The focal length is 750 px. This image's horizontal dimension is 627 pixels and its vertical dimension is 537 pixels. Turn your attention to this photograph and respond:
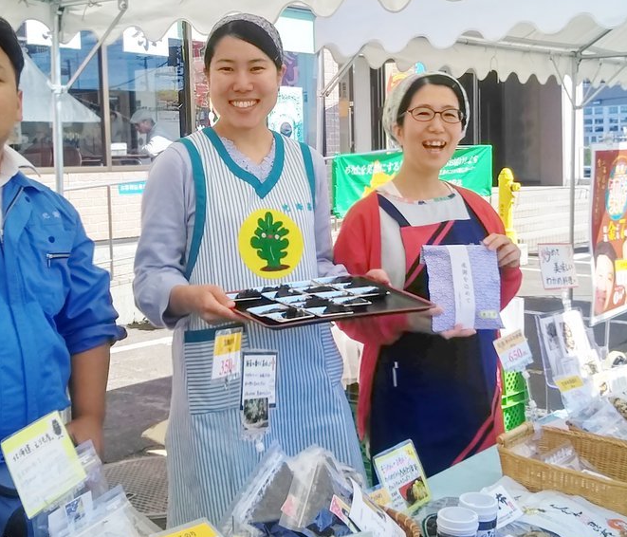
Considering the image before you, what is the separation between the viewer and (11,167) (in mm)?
1696

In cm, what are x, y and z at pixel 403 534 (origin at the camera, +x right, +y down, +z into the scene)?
(17, 51, 151)

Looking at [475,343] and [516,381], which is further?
[516,381]

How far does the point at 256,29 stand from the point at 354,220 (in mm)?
770

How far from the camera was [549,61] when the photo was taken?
6.35m

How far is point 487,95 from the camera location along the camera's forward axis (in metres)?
16.5

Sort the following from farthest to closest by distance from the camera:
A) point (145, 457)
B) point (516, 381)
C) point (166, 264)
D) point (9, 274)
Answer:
point (145, 457), point (516, 381), point (166, 264), point (9, 274)

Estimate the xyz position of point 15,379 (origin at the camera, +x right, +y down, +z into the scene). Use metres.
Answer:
(-0.63, 0.23, 1.56)

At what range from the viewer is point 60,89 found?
3717mm

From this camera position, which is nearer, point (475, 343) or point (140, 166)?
point (475, 343)

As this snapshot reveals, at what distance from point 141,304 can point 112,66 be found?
8.74 m

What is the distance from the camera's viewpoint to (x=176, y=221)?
1.96m

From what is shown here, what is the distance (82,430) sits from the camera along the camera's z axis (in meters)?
1.78

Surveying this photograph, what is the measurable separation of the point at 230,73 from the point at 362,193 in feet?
17.8

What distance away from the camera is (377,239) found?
242 centimetres

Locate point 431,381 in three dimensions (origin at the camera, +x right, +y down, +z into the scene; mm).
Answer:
(360, 348, 2414)

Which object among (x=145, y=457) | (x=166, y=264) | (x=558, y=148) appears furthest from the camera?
(x=558, y=148)

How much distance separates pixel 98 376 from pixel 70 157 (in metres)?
8.24

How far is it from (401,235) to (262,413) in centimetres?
77

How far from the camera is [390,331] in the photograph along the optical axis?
238 centimetres

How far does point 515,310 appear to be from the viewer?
4.33 meters

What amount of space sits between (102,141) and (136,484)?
6.71 meters
